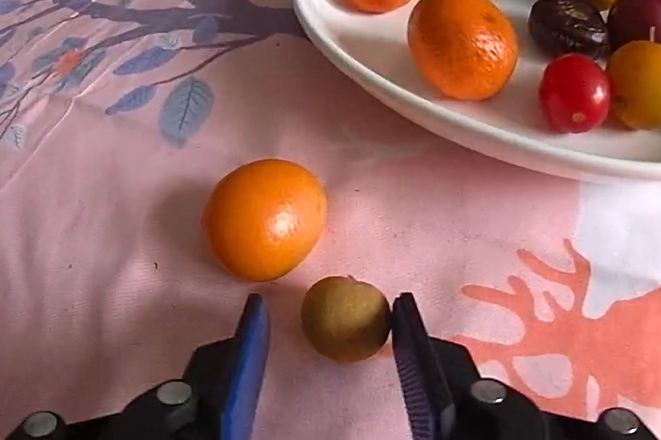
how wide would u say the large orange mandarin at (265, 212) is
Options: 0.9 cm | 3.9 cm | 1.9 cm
3.9 cm
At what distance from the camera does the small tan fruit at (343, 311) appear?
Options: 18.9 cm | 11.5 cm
11.5 cm
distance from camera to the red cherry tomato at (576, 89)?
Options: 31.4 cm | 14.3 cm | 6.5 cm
14.3 cm
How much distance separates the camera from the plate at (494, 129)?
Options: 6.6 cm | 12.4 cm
12.4 cm
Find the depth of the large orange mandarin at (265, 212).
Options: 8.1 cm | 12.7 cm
12.7 cm
